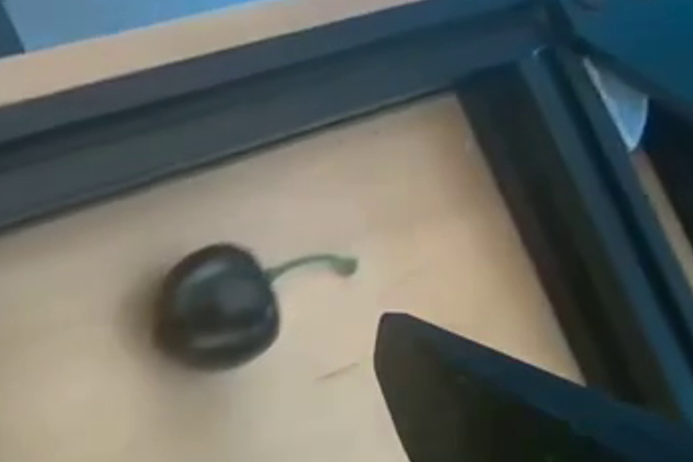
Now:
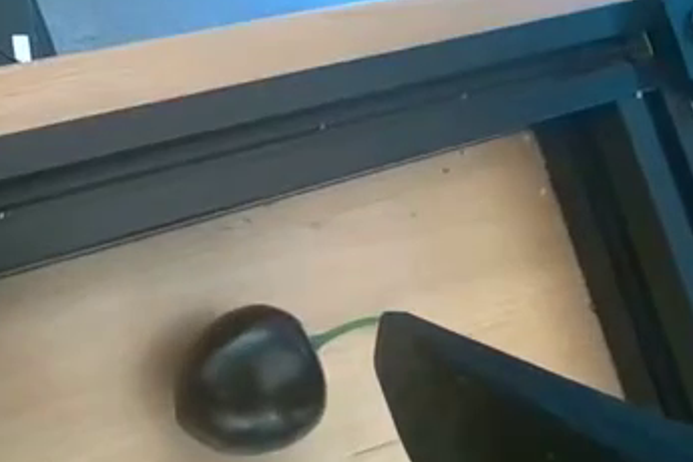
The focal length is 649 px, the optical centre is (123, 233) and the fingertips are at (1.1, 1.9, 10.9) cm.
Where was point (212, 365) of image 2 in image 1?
[180, 294]
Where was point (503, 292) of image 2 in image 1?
[441, 231]
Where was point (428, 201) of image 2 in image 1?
[364, 156]
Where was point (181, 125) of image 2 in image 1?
[138, 98]
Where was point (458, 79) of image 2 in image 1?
[376, 46]
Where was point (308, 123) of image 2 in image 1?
[246, 89]
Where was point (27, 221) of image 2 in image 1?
[14, 181]
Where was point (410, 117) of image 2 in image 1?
[337, 81]
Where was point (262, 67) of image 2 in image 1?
[201, 46]
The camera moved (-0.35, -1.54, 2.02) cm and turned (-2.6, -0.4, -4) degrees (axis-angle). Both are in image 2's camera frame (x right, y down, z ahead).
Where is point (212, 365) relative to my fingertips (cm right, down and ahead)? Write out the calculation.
In image 1: (180, 294)
Lens distortion: small
With the camera's turn undone = (180, 294) rotated by (2.6, 0.4, 4) degrees = (181, 268)
Disparity in y = 268 - 365 = -97 px
Pixels from centre = 268 - 233 = 35 px
Depth = (focal length * move down - pixels from centre * move ahead) / disparity = (649 * (-1.54) - 35 * 2.02) / (-97) = (-999.46 - 70.7) / (-97) = -1070.16 / (-97) = 11.0 cm
Right of the camera = (x - centre x) * depth / focal length = (212 - 123) * 11.0 / 649 = 1.5 cm
Down from the camera = (y - centre y) * depth / focal length = (365 - 233) * 11.0 / 649 = 2.2 cm
From the fingertips = (right, down, depth) - fingertips = (1.5, 2.2, 11.0) - (1.1, 1.9, 10.9) = (0.4, 0.3, 0.1) cm
Between the fingers? yes
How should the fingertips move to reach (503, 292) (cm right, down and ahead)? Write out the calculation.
In image 1: (441, 231)
Lens distortion: small
With the camera's turn undone = (441, 231) rotated by (2.6, 0.4, 4) degrees = (447, 224)
Disparity in y = 224 - 292 = -68 px
Pixels from centre = 224 - 233 = -9 px
Depth = (focal length * move down - pixels from centre * move ahead) / disparity = (649 * (-1.54) - (-9) * 2.02) / (-68) = (-999.46 - (-18.18)) / (-68) = -981.28 / (-68) = 14.4 cm
Right of the camera = (x - centre x) * depth / focal length = (503 - 123) * 14.4 / 649 = 8.4 cm
Down from the camera = (y - centre y) * depth / focal length = (292 - 233) * 14.4 / 649 = 1.3 cm
From the fingertips = (right, down, depth) - fingertips = (8.4, 1.3, 14.4) - (1.1, 1.9, 10.9) = (7.3, -0.6, 3.5) cm
Between the fingers? no
